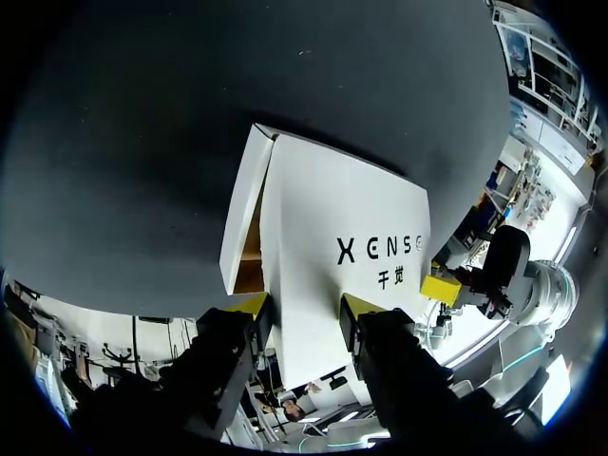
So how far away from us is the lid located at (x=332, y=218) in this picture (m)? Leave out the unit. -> 0.122
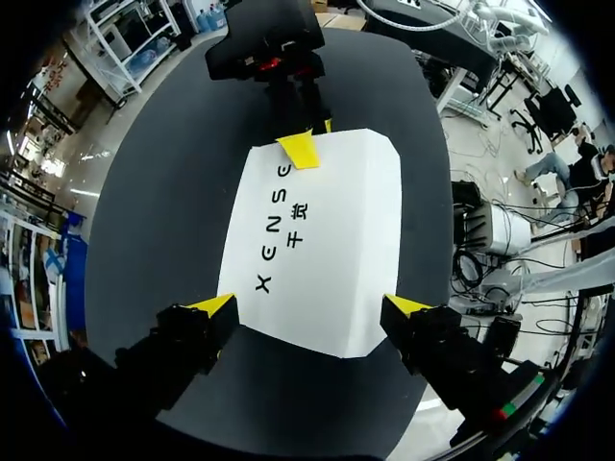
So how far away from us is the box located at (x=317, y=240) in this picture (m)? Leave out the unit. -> 0.150
